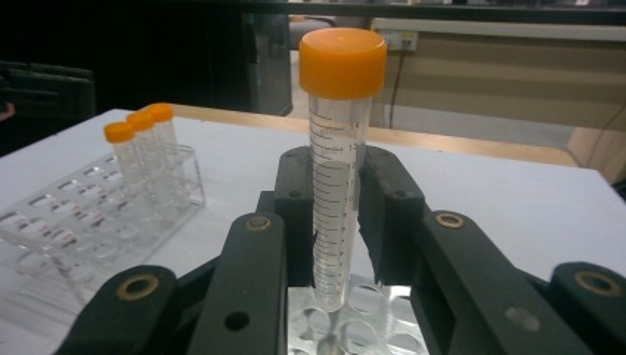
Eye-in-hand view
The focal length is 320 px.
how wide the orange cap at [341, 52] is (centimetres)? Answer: 2.0 centimetres
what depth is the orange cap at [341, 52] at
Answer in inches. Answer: 2.7 inches
